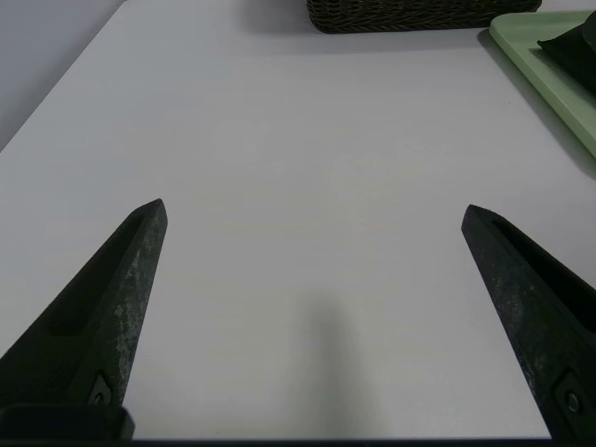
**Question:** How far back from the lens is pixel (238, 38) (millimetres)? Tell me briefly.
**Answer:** Pixel (238, 38) sits about 426 millimetres away.

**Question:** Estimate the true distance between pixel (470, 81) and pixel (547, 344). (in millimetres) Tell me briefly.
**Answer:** Looks like 313 millimetres.

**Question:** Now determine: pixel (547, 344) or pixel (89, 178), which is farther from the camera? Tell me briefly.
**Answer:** That's pixel (89, 178).

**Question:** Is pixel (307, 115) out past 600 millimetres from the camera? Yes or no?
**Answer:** No

